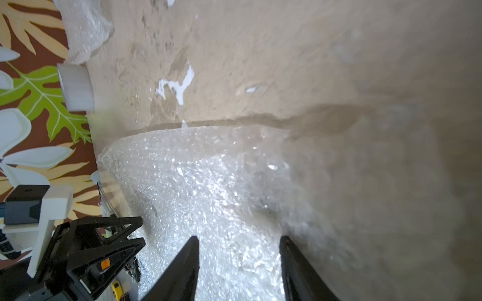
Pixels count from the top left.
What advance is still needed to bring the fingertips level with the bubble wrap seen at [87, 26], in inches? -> 8.7 inches.
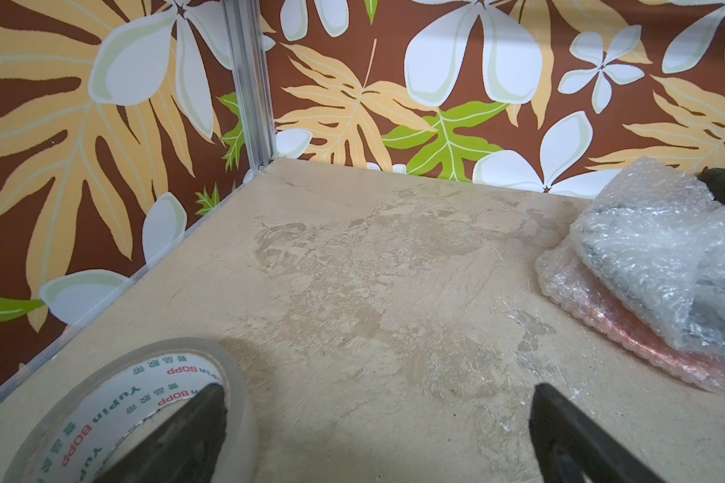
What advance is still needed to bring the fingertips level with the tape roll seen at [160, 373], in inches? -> 2.6 inches.
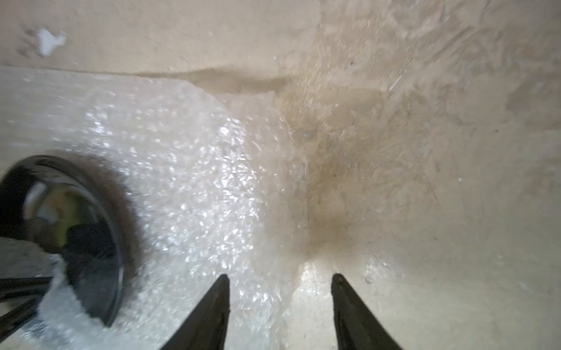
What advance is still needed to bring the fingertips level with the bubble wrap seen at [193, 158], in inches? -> 2.9 inches.
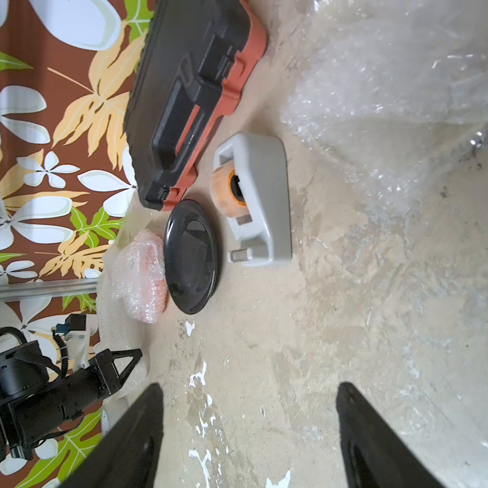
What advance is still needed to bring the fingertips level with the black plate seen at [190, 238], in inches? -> 11.6 inches.
